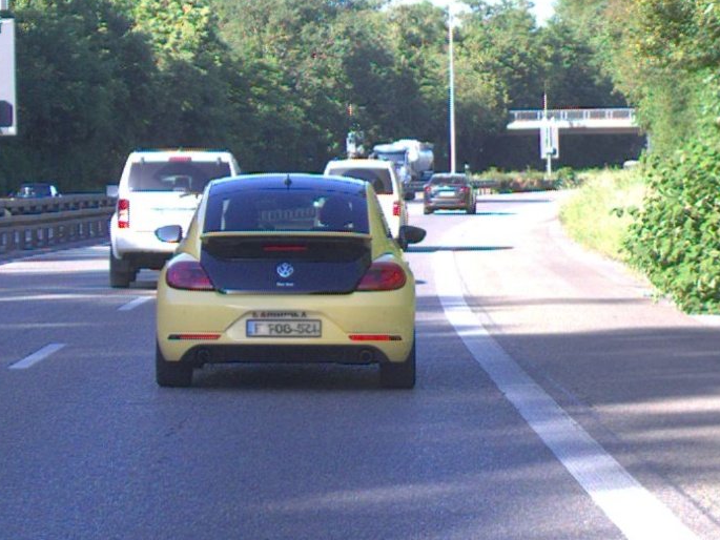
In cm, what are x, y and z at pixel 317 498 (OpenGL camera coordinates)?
(-19, -102, -1623)

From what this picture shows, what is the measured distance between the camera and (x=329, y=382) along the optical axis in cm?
2484

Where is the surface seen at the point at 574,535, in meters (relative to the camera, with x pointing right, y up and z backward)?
(0.88, -1.08, -14.85)

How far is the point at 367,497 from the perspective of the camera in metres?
16.3

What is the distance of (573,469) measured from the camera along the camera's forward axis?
59.2ft

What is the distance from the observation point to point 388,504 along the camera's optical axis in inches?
633

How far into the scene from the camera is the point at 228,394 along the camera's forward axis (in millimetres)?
23191

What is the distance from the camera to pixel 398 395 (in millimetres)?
23428

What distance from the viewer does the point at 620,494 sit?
653 inches

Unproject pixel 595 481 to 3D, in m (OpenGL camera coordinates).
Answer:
(1.12, -1.00, -17.13)

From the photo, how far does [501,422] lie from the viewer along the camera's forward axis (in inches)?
830

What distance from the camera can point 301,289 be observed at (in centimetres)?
2312
